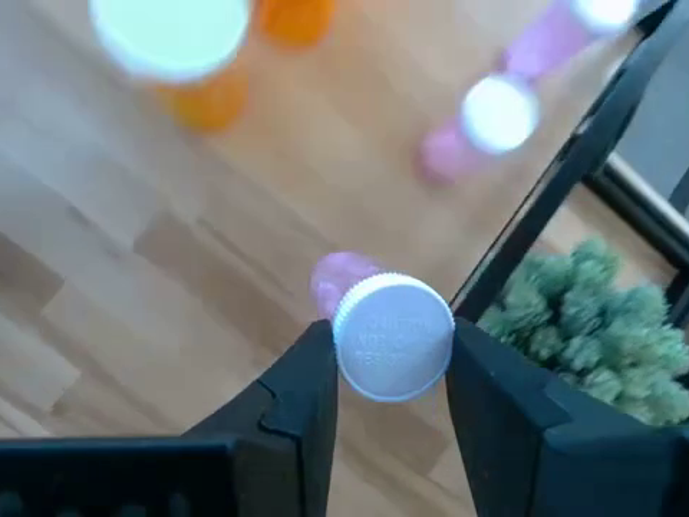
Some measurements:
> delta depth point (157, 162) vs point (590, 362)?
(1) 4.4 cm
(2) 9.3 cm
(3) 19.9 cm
2
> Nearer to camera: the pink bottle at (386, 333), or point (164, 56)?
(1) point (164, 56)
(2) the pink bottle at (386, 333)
2
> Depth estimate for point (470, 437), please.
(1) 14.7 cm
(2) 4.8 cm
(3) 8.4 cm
3
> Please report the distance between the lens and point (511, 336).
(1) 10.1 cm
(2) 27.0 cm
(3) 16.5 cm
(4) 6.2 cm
2
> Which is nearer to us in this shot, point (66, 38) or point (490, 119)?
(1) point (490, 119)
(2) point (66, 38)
1
